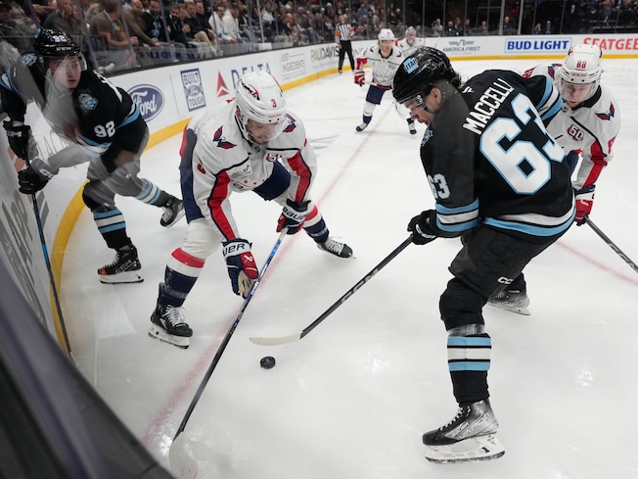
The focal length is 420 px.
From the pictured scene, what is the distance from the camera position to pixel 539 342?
1.88 metres

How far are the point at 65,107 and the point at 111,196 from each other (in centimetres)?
52

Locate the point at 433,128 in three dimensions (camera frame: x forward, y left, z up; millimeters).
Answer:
(1283, -348, 335)

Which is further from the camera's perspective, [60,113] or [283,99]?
[60,113]

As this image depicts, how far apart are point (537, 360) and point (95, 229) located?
287 centimetres

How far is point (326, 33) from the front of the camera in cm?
1256

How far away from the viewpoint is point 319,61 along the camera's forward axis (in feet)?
36.3

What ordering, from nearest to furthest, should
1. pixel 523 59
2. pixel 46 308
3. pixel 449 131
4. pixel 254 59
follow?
pixel 449 131 → pixel 46 308 → pixel 254 59 → pixel 523 59

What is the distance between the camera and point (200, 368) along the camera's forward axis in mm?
1801

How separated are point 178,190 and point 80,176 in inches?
30.8

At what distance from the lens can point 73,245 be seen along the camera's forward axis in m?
2.79

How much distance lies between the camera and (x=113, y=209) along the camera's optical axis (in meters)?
2.40

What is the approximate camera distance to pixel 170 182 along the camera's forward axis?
4.00 m

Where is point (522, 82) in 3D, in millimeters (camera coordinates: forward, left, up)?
(1514, -722, 557)

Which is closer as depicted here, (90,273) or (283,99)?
(283,99)

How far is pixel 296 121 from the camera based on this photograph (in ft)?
6.41

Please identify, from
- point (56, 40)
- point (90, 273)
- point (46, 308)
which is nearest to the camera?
point (46, 308)

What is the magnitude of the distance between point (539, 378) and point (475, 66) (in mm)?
11654

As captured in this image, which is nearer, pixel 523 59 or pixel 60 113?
pixel 60 113

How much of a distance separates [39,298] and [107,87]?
1.27 metres

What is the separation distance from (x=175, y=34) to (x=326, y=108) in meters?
2.55

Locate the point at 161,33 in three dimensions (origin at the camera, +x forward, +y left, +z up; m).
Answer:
(5.76, 2.17, 2.83)

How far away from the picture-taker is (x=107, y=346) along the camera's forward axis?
1.92 m
